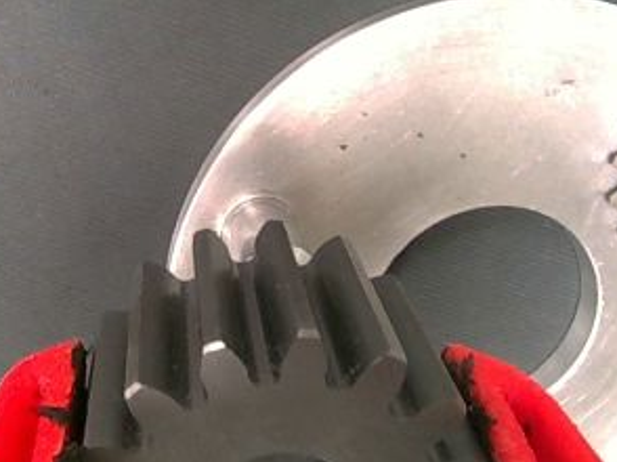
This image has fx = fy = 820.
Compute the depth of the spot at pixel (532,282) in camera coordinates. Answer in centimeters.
19.7

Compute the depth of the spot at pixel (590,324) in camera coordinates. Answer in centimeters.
19.8

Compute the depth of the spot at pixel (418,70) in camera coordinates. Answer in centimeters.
16.5

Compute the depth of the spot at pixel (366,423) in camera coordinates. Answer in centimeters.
8.1

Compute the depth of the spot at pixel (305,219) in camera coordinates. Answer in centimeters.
17.3

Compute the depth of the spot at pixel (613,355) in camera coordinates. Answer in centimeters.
20.1

